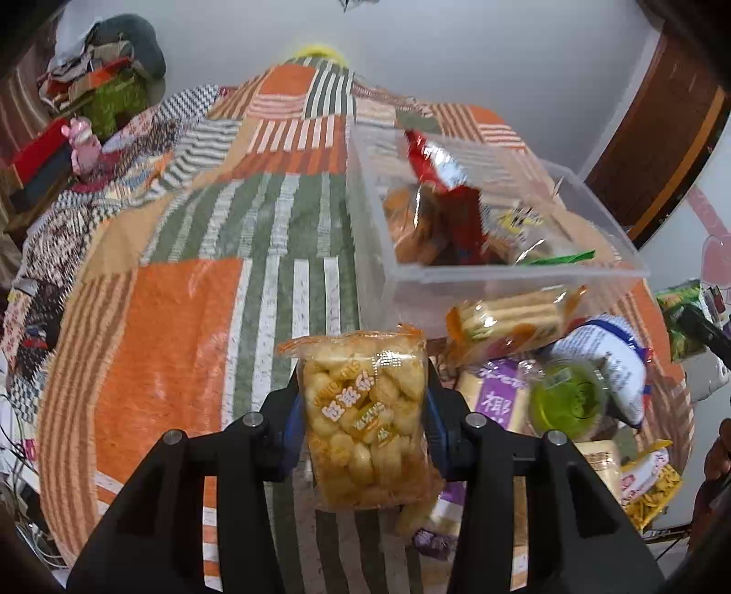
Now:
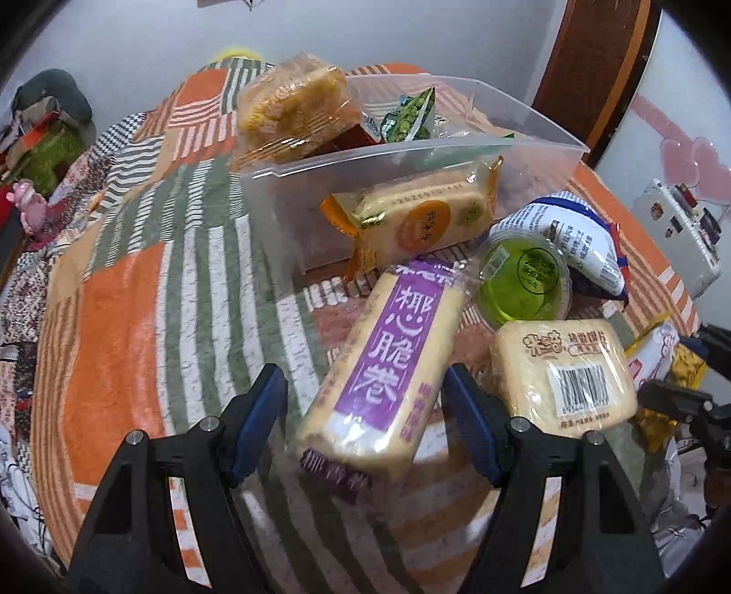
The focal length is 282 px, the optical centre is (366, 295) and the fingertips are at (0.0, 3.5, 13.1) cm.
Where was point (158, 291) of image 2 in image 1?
[233, 315]
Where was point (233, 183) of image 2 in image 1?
[322, 215]
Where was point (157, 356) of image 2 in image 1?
[225, 383]
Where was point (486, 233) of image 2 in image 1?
[551, 345]
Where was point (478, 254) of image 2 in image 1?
[538, 359]
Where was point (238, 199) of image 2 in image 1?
[327, 236]
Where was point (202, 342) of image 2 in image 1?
[278, 383]
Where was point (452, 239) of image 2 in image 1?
[525, 348]
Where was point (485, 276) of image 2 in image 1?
[543, 383]
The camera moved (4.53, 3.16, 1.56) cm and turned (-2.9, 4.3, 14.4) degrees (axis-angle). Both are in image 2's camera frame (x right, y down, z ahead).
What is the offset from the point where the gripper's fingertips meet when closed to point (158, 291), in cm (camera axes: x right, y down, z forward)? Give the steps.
Match in image 1: (233, 315)
Lens distortion: too large to triangulate
Estimated depth: about 16.1 cm
Right of the camera: about -14.8 cm
Down from the camera: about -0.3 cm
From the fingertips = (right, down, depth) - fingertips = (-14.8, -0.3, 16.1) - (0.0, 3.5, 13.1) = (-14.8, -3.8, 3.0) cm
Would the fingertips close on that exact spot? no
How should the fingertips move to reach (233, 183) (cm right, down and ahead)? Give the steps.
Match in image 1: (322, 215)
Lens distortion: too large to triangulate
Estimated depth: about 22.3 cm
Right of the camera: about -12.1 cm
Down from the camera: about -10.3 cm
From the fingertips = (right, down, depth) - fingertips = (-12.1, -10.3, 22.3) - (0.0, 3.5, 13.1) = (-12.1, -13.8, 9.2) cm
Would the fingertips close on that exact spot? no
